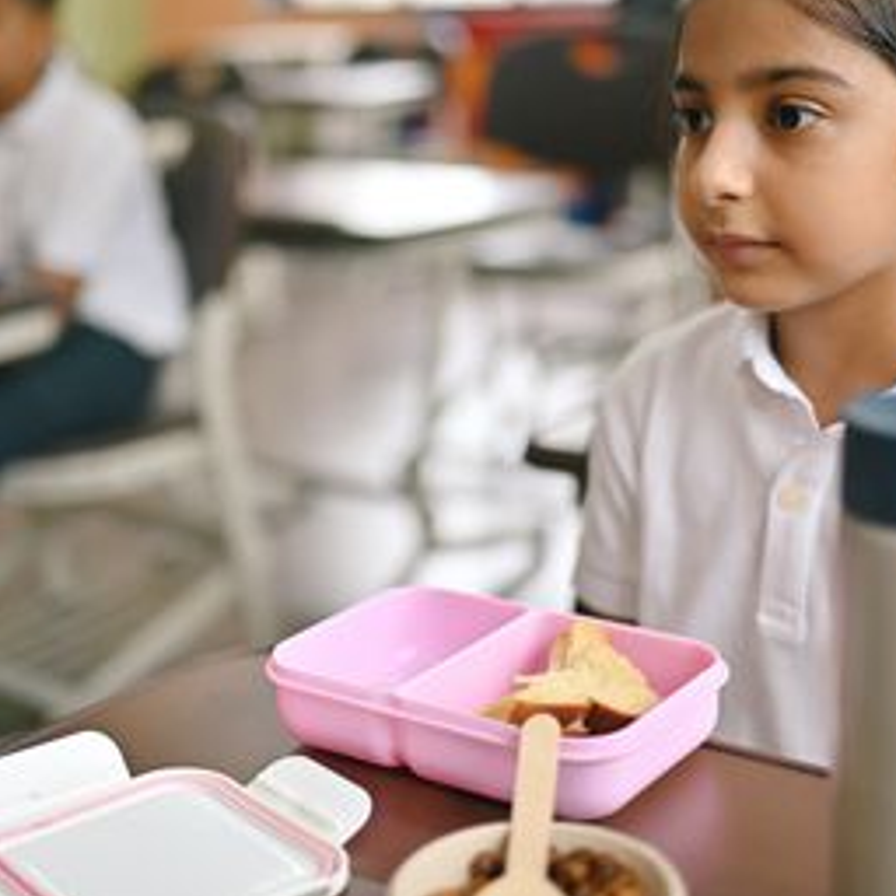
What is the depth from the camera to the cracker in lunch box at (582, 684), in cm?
80.3
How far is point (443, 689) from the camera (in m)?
0.832
